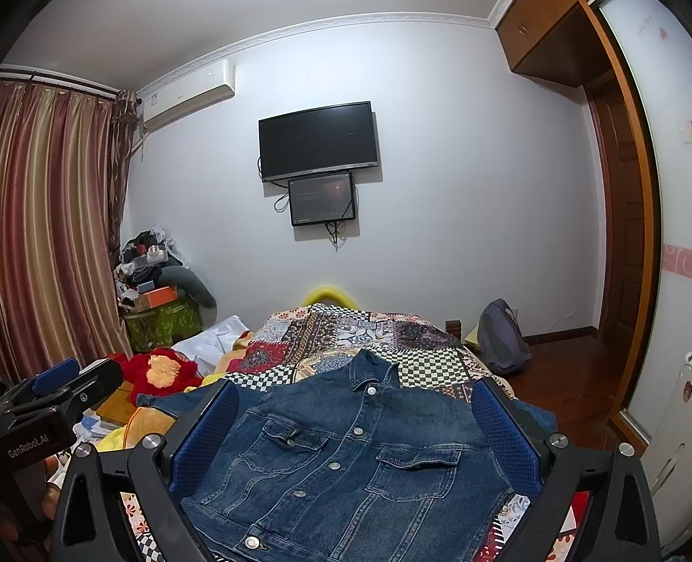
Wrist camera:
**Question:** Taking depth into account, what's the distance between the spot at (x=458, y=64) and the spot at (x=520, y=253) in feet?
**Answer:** 4.7 feet.

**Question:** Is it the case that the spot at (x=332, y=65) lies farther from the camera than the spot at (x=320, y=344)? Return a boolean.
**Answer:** True

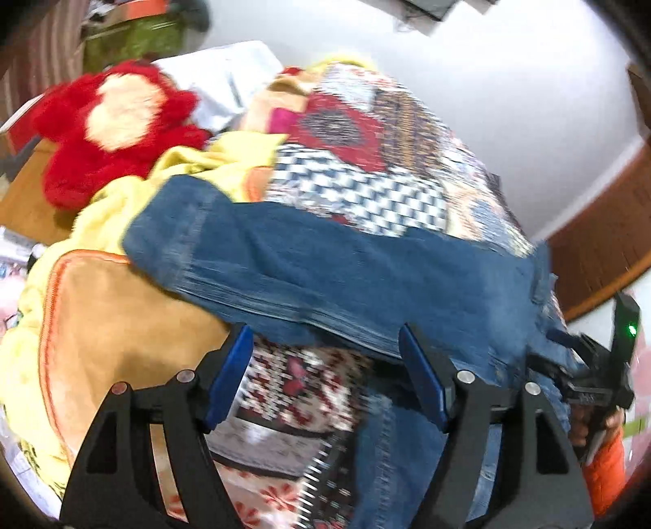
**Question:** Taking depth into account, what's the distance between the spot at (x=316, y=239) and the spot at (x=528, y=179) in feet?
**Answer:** 6.6 feet.

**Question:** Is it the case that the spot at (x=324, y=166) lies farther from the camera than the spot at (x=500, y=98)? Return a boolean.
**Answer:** False

